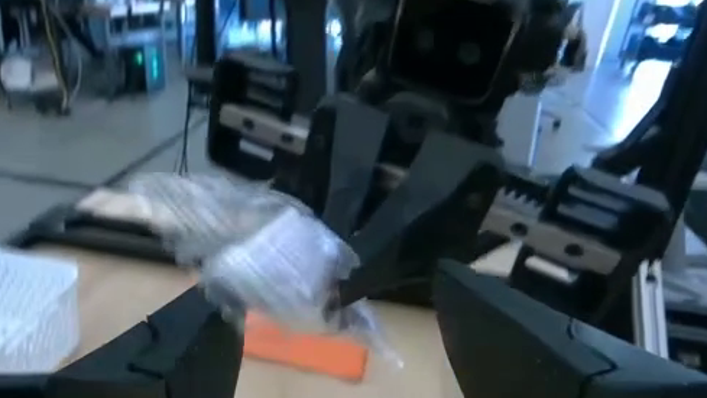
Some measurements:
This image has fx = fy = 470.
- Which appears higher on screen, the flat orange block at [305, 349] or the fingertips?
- The fingertips
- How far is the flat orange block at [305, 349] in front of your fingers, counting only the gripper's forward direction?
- About 301 mm
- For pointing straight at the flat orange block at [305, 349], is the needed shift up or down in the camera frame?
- Down
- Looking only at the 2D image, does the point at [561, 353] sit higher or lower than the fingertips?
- Lower
